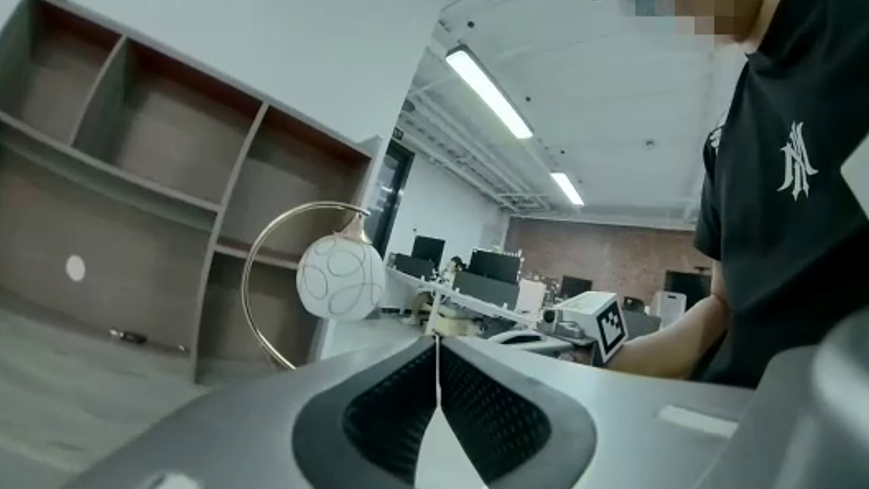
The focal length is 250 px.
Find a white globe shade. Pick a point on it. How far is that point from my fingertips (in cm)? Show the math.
Where the fingertips would meet: pixel (455, 330), depth ≈ 11.0 cm
White globe shade: pixel (341, 279), depth ≈ 30.3 cm
Forward = object depth − fingertip depth = 30.3 − 11.0 = 19.3 cm
Right of the fingertips ≈ -13.3 cm
Down from the fingertips ≈ 2.8 cm
Straight-line distance = √(forward² + right² + down²) = √(19.3² + (-13.3)² + 2.8²) = 23.6 cm
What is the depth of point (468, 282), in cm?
279.1
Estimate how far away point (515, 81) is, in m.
2.25
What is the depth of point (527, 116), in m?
2.75
